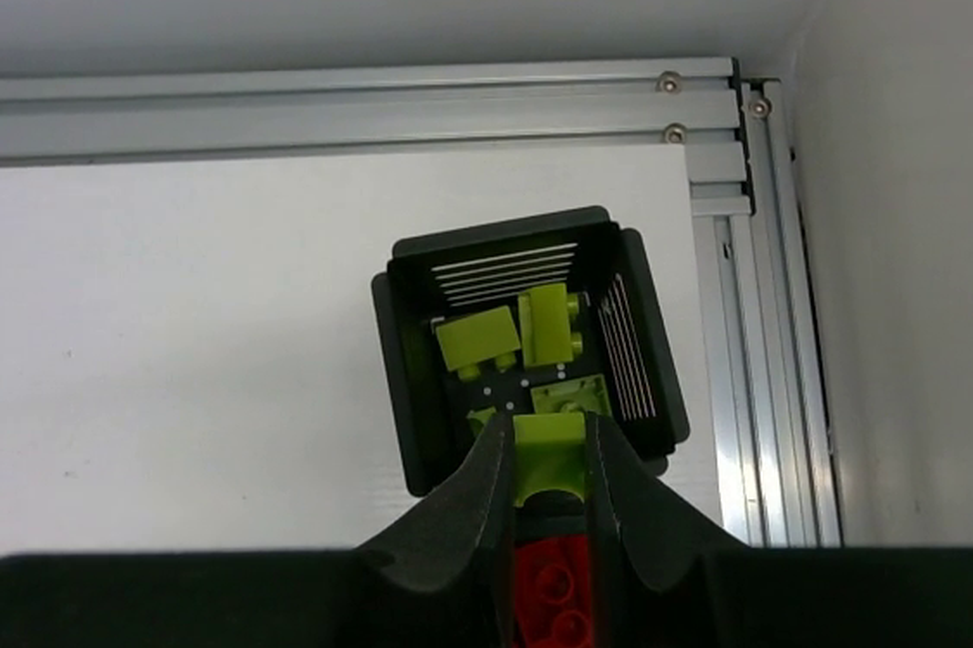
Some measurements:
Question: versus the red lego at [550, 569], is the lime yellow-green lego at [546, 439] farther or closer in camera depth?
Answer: closer

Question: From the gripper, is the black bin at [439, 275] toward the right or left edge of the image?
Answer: left

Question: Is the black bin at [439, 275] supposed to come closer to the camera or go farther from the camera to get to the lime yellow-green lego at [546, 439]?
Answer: closer

